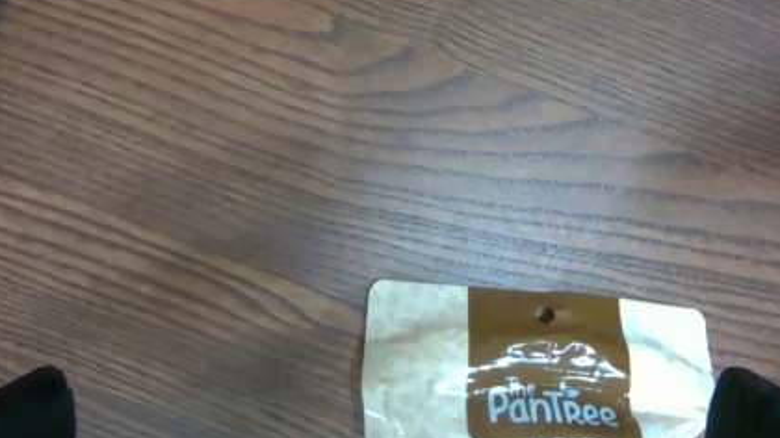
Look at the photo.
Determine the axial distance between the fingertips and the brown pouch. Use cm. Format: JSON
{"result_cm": 11.4}
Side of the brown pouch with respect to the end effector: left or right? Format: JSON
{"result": "right"}
